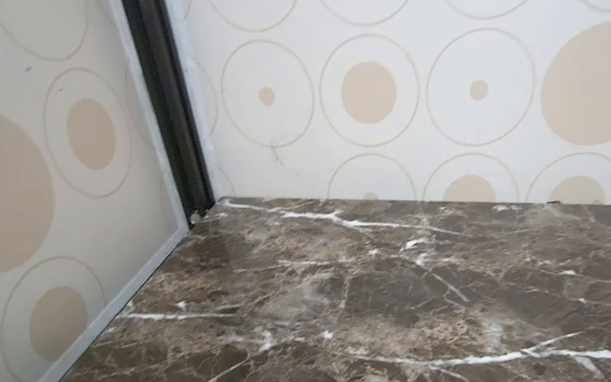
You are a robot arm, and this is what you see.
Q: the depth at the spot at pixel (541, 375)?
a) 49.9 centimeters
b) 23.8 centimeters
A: b)
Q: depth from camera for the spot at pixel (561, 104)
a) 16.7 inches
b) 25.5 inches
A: a)
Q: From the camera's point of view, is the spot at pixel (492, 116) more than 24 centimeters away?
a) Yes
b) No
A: a)
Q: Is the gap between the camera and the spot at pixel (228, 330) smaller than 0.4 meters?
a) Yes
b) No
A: a)
